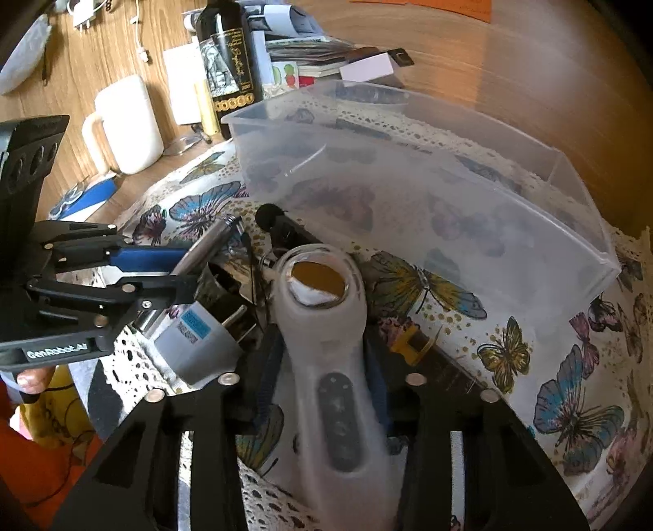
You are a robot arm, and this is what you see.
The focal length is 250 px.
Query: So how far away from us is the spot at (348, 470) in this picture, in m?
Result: 0.070 meters
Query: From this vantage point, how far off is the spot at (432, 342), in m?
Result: 0.113 meters
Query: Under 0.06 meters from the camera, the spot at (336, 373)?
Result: No
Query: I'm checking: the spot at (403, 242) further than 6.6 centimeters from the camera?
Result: Yes
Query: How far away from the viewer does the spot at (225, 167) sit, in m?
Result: 0.240 meters
